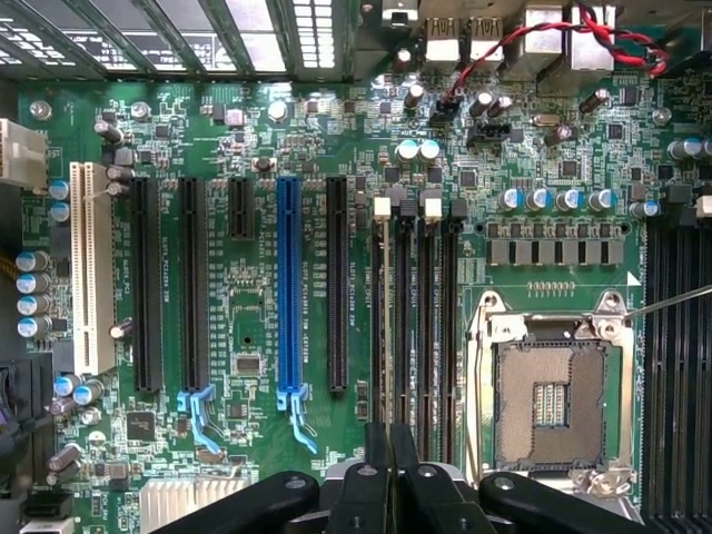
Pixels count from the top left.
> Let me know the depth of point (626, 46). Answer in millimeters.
Around 188 millimeters.
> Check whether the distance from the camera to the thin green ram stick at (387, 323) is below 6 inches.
No.
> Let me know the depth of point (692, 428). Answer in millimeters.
Around 201 millimeters.
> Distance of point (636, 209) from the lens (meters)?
Around 0.196 meters.
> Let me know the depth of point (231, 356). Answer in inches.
Around 7.7 inches.
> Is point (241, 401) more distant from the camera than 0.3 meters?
No.
